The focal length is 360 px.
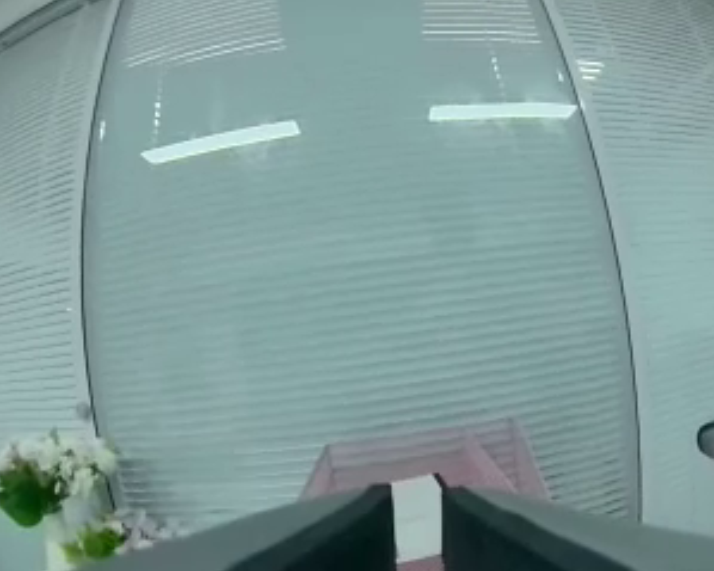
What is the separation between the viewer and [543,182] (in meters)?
0.65

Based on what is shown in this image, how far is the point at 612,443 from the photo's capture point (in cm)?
55.6

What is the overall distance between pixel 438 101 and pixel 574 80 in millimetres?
335

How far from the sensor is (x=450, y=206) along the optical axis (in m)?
0.66

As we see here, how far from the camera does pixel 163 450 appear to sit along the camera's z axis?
0.63 meters

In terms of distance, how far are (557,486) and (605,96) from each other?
0.86 meters

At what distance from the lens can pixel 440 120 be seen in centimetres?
68.9

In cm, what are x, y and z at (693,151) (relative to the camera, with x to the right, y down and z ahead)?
(79.5, -35.3, 62.6)

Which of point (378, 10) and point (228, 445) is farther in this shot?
point (378, 10)

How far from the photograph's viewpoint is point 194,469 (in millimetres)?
618

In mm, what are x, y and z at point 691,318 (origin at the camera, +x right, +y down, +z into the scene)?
(708, 58, 569)

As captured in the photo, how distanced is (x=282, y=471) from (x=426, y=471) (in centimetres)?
26.0

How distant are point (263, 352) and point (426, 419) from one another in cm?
31.4

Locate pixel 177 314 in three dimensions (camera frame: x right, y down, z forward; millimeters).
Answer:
(-341, 50, 667)

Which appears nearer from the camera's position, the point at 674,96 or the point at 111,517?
the point at 111,517

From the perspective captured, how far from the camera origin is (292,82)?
2.396 ft

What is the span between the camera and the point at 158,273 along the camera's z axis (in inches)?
26.90

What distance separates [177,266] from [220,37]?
1.821 ft

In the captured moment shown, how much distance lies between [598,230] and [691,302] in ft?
0.91

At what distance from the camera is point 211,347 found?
65.2 cm
